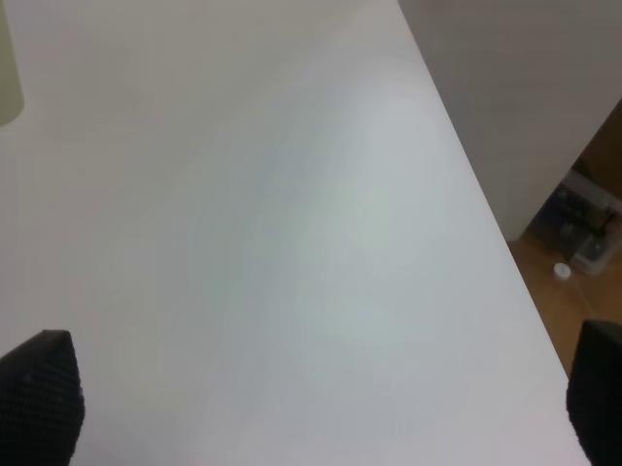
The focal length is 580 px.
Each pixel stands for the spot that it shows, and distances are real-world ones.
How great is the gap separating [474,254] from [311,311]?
0.351 ft

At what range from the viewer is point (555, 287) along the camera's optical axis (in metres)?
1.12

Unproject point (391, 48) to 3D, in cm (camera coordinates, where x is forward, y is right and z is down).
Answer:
(48.6, 6.8, -15.6)

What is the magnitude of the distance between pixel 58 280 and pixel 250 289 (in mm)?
107

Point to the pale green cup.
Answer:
[7,69]

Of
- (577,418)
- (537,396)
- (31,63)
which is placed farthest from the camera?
(31,63)

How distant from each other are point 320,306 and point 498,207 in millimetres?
765

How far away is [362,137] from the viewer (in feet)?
1.37

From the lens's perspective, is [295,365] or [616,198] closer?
[295,365]

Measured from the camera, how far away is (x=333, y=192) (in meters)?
0.38

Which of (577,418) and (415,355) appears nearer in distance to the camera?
(577,418)

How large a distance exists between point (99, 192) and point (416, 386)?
0.23 meters

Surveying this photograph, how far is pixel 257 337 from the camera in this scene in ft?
1.03

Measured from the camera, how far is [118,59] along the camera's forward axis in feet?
1.53

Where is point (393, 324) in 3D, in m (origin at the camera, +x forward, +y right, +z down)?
(0.322, 0.046, 0.048)

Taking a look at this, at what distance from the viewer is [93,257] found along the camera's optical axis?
0.34 meters

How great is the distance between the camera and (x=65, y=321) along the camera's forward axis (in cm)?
31.3

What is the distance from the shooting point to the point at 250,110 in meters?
0.43
